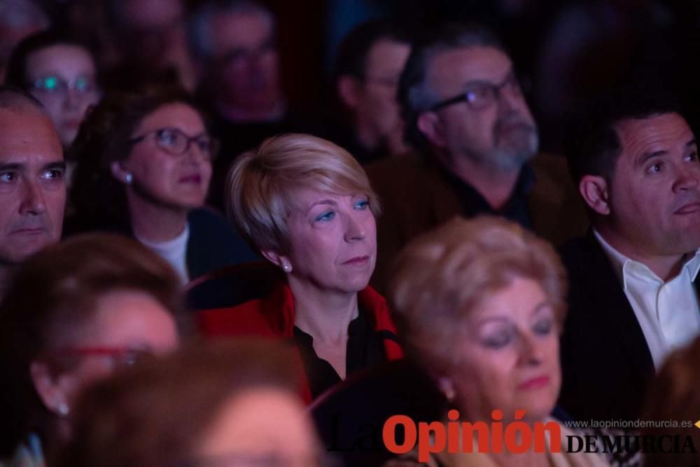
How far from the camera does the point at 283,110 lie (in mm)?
9602

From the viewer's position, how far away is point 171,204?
6465mm

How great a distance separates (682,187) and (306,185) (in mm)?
900

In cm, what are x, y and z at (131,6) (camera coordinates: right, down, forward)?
(-96, -100, 947)

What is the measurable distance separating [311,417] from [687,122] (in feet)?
5.96

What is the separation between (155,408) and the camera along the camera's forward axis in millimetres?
2307

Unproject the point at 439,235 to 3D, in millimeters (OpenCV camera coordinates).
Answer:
(155, 4, 3729)

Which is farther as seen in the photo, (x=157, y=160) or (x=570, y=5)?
(x=570, y=5)

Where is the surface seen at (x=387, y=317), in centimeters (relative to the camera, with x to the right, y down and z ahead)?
(9, 19, 493)

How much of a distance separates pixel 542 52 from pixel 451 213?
2.80 meters

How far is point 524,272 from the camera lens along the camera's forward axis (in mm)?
3617

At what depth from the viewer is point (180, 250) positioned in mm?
6477

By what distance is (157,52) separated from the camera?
944 cm

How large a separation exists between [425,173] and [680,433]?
12.3ft

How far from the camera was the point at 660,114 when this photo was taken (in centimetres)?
512

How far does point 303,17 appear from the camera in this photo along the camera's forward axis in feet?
36.3

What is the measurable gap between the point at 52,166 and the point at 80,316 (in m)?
1.89

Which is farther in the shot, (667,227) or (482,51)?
(482,51)

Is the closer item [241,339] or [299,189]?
[241,339]

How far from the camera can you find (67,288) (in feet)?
10.3

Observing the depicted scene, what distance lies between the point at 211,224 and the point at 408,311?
121 inches

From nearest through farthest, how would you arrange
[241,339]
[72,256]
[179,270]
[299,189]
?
[241,339], [72,256], [299,189], [179,270]

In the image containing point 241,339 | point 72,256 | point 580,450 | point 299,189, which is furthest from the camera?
point 299,189
